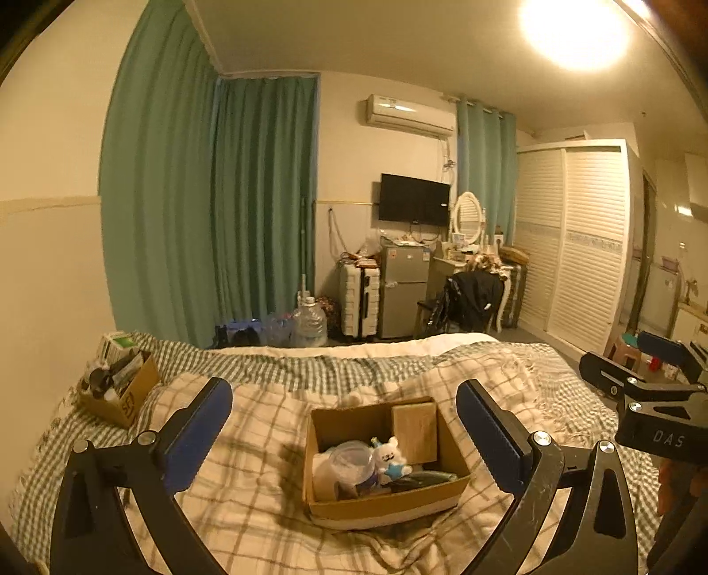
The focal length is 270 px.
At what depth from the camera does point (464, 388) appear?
3.78 inches

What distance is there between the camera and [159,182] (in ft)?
3.55

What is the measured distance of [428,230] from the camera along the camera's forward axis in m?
2.50

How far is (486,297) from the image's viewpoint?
1484 millimetres

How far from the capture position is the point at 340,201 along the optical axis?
91.28 inches

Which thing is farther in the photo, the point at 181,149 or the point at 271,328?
the point at 271,328

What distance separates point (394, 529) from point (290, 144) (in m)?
2.57

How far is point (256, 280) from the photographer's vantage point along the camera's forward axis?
2416 millimetres

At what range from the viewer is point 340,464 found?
1.090ft

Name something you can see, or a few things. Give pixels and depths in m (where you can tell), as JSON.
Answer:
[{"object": "clear plastic bottle", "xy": [352, 462]}, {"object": "open cardboard box", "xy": [390, 502], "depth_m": 0.262}, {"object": "water jug", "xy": [310, 325]}, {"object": "tan wooden block", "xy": [416, 431], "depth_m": 0.395}, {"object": "white toy bear", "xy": [392, 458], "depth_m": 0.354}]

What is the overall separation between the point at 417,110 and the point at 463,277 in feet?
5.49

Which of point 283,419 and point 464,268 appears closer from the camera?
point 283,419

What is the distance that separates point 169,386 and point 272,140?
227.5 centimetres

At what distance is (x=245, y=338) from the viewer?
85.29 inches

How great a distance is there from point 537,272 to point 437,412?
2726mm

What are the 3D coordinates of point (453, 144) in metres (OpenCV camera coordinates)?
(1.140, -1.634, 2.304)

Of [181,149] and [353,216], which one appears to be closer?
[181,149]

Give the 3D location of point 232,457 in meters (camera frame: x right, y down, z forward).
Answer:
(-0.176, 0.245, 0.356)
